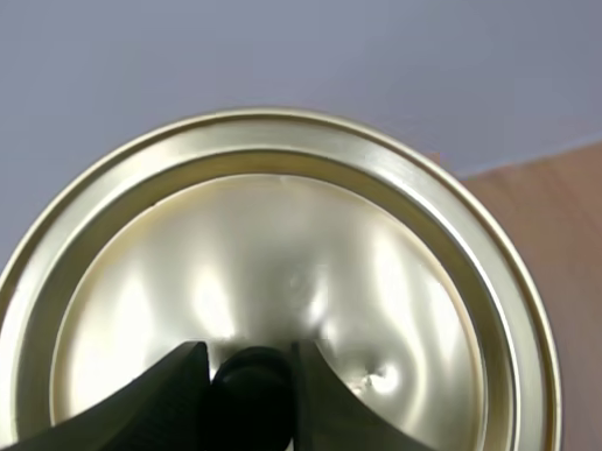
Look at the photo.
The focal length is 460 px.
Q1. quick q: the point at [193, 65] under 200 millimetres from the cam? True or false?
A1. False

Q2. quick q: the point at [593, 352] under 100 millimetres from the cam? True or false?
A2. False

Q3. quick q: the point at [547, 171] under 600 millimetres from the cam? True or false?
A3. True

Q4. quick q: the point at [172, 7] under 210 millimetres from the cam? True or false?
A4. False

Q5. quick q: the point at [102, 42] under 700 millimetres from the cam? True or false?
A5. True

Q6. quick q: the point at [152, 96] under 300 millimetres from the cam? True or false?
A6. False

